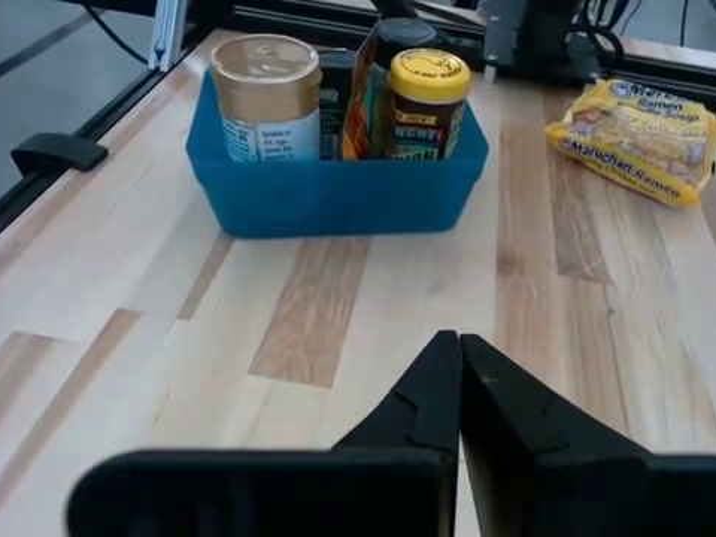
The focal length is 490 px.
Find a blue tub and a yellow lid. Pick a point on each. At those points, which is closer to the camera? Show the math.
Blue tub: at (319, 196), depth: about 30.5 cm
Yellow lid: at (430, 79), depth: about 27.7 cm
Depths: 27.7 < 30.5
Closer to the camera: yellow lid
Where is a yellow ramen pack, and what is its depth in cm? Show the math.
Pixel: (642, 134)
Edge pixels: (571, 105), (712, 166)
Span in pixels = sqrt((712 - 571)^2 + (166 - 105)^2) = 154 px
Physical span: about 12.8 cm
Depth = focal length * physical span / span in pixels = 490 * 12.8 / 154 = 40.7 cm
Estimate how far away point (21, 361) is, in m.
0.251
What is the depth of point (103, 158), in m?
0.365
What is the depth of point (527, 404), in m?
0.070
